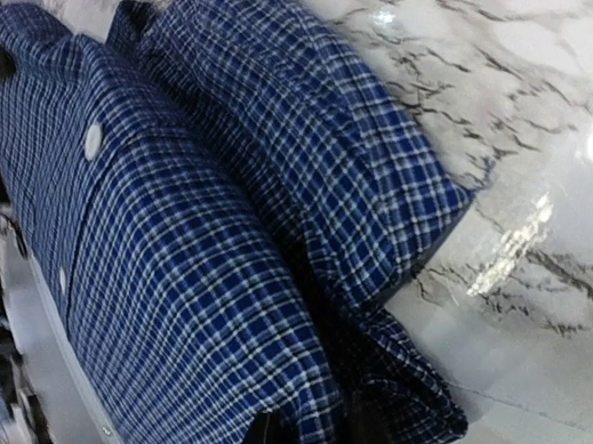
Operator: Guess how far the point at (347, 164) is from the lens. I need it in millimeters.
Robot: around 125 millimeters
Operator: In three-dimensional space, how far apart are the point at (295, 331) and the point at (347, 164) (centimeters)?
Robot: around 5.6 centimeters
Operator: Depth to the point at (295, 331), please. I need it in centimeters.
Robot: around 9.7 centimeters
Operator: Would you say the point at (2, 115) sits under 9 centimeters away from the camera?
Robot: no
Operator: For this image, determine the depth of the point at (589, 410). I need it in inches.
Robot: around 3.4 inches
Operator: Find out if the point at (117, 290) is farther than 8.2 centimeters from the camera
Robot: yes
